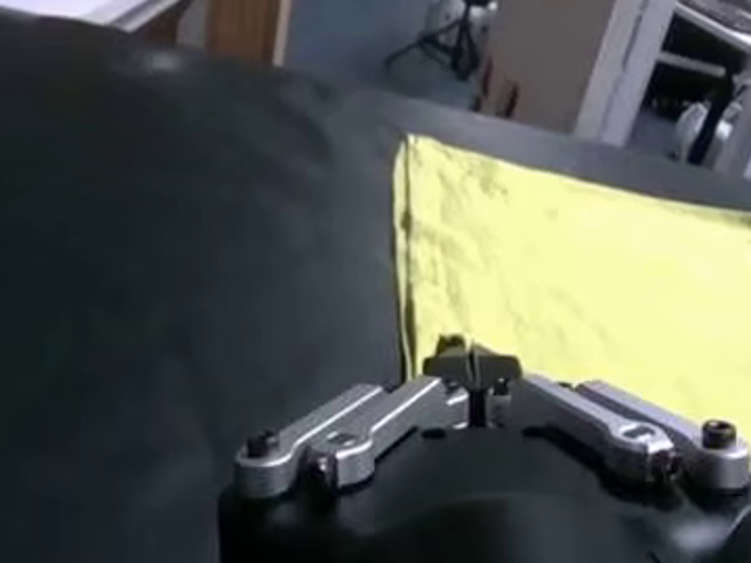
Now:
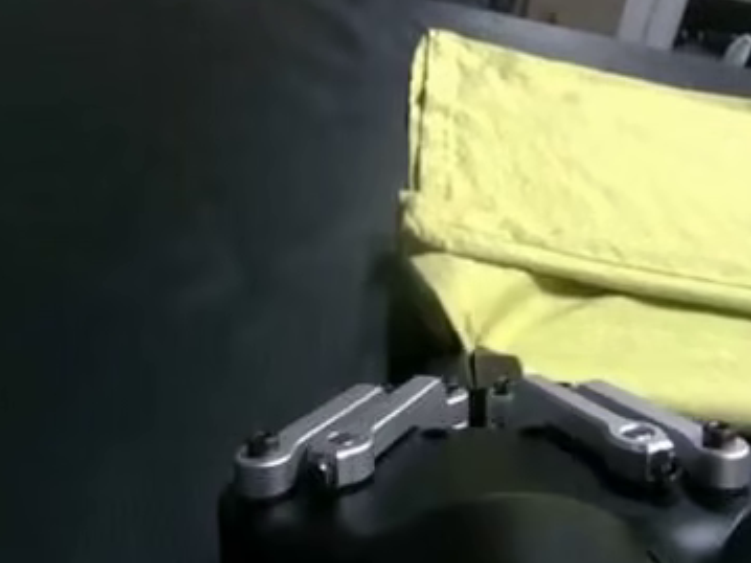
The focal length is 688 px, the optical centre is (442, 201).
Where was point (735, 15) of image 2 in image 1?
[688, 86]
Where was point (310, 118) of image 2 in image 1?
[284, 242]
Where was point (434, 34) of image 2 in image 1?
[412, 141]
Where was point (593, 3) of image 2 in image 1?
[556, 81]
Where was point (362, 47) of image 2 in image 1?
[337, 154]
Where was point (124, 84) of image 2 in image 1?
[85, 205]
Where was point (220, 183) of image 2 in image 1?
[188, 329]
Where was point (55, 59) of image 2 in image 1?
[10, 174]
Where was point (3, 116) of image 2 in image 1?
out of view
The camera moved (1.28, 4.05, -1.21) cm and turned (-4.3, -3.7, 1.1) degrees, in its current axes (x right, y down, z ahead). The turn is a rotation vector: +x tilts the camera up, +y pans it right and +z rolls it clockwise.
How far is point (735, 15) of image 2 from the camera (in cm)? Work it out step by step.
Match in image 1: (688, 86)
Lens distortion: small
Without the rotation = (688, 86) rotated by (4.3, 3.7, -1.1) degrees = (741, 23)
Disparity in y = 23 - 15 = 8 px, too small to triangulate
Depth by eye: about 370.4 cm
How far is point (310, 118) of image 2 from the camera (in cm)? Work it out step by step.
Match in image 1: (284, 242)
Lens distortion: small
Without the rotation = (284, 242) rotated by (4.3, 3.7, -1.1) degrees = (331, 193)
Disparity in y = 193 - 118 = 75 px
Pixels from centre = 193 - 201 = -8 px
Depth = (focal length * move down - pixels from centre * move ahead) / disparity = (688 * 4.05 - (-8) * (-1.21)) / 75 = (2786.4 - 9.68) / 75 = 2776.72 / 75 = 37.0 cm
